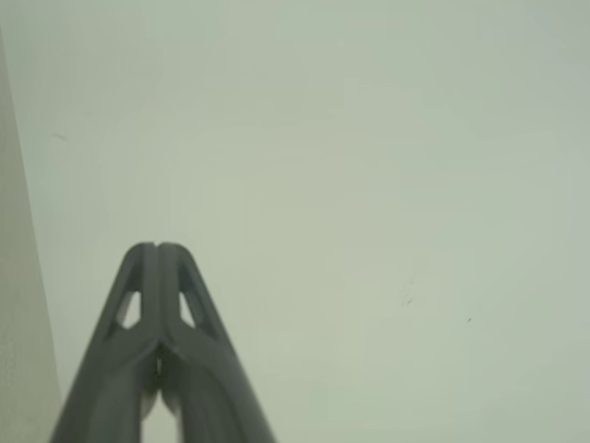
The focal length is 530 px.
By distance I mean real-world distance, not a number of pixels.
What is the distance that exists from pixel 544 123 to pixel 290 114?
309 mm

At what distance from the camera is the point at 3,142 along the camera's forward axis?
356 millimetres

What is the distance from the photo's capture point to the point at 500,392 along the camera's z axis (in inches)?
36.82

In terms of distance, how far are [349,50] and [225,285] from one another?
35.0cm

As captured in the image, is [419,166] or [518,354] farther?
[518,354]

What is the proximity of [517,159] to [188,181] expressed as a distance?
1.354ft

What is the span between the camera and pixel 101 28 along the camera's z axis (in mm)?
544

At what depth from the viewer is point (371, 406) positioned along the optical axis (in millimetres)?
930

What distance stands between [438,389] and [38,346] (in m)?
0.684

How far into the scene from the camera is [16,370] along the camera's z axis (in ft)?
1.239

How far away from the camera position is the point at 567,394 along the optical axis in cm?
95.1

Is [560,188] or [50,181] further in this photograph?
[560,188]

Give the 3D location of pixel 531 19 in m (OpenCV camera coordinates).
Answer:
(0.248, -0.219, 0.662)

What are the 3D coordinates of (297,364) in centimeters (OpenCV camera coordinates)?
(0.4, 23.3, 88.2)

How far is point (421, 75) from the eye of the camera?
668 mm

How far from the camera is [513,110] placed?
71.7cm

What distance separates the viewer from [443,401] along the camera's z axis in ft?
3.070

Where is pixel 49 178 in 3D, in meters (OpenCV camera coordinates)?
(-0.306, -0.057, 0.619)

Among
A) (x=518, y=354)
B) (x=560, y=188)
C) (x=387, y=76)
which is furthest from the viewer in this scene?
(x=518, y=354)

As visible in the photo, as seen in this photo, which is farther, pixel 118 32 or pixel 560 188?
pixel 560 188

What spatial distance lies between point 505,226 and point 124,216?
20.30 inches

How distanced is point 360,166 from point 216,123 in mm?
194

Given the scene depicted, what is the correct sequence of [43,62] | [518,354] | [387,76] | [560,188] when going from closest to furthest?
[43,62] < [387,76] < [560,188] < [518,354]
